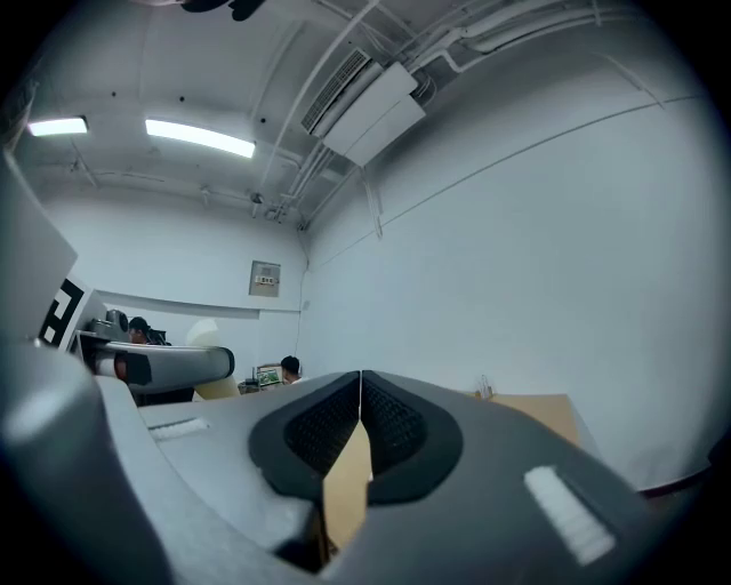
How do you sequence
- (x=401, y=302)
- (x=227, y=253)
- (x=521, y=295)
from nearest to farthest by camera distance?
(x=521, y=295) → (x=401, y=302) → (x=227, y=253)

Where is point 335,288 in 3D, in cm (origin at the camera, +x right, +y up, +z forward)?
(-33.4, -0.8, 190.7)

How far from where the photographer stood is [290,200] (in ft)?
6.731

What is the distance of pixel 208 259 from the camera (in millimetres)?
1696

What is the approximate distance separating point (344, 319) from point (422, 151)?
5.630 feet

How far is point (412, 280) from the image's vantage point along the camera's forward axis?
1.190 metres

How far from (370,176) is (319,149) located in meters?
0.609

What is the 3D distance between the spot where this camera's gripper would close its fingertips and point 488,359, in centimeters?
99.6

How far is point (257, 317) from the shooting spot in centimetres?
204.0

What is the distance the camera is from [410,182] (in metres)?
1.283

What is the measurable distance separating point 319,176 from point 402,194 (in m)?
1.096

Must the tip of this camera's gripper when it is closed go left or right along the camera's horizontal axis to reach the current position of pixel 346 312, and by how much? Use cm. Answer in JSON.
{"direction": "left", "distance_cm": 17.7}

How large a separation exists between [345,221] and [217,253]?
1677 mm

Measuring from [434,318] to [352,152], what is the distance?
5.071 feet

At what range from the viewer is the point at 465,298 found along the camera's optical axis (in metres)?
0.911

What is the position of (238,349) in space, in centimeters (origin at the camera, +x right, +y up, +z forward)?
(-160.5, -77.6, 183.1)

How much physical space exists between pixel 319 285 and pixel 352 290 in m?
0.696

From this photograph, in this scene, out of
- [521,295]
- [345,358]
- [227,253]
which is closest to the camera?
[521,295]

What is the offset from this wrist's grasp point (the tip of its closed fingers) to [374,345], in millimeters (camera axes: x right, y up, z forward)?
(81, -426, 1280)

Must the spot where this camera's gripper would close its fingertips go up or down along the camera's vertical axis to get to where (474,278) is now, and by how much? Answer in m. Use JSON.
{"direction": "up", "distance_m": 0.107}

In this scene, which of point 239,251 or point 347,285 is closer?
point 347,285

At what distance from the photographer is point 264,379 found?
169.5 cm

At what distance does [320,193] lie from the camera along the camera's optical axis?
85.98 inches

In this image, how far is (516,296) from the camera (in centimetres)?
70.7

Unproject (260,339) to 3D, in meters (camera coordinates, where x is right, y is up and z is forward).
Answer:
(-1.366, -0.685, 2.019)

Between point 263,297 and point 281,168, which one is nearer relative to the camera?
point 281,168

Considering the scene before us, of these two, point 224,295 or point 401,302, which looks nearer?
point 401,302
